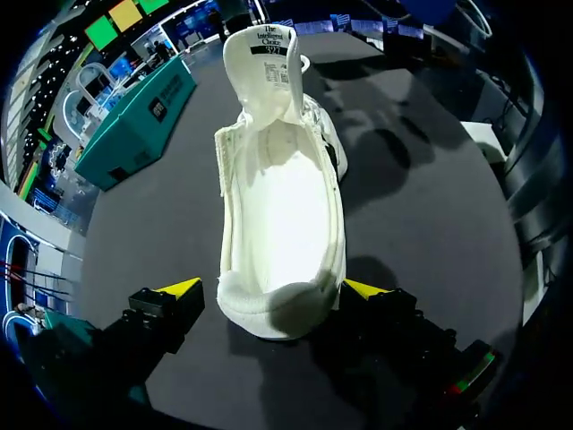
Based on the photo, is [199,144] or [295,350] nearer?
[295,350]

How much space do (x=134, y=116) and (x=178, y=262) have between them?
30.4cm

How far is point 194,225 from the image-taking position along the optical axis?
24.2cm

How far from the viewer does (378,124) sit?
23.2 centimetres

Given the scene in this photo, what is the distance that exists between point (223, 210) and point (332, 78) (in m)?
0.343

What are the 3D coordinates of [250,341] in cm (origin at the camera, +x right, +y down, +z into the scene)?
(-3.0, 13.4, 16.3)

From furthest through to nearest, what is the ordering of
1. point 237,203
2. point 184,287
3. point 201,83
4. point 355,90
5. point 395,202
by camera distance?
point 201,83 → point 355,90 → point 395,202 → point 237,203 → point 184,287

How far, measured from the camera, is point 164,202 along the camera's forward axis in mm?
282

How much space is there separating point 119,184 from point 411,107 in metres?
0.696

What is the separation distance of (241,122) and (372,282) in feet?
0.605

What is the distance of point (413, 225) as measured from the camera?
0.167 m

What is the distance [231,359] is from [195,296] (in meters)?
0.128

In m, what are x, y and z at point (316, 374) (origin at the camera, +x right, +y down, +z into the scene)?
(0.037, 0.157, 0.133)

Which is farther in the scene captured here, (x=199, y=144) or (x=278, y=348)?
(x=199, y=144)

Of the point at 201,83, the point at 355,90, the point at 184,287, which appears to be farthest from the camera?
the point at 201,83

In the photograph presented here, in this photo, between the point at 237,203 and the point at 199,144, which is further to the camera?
the point at 199,144

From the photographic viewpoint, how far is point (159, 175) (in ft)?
1.050

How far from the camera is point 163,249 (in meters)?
0.241

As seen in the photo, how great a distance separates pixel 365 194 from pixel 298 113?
0.391ft

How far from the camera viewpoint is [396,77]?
27.7cm

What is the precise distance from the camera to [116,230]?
0.992ft

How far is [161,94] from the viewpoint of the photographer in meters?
0.335

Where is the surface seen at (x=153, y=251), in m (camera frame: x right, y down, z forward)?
(-0.196, 0.059, 0.246)
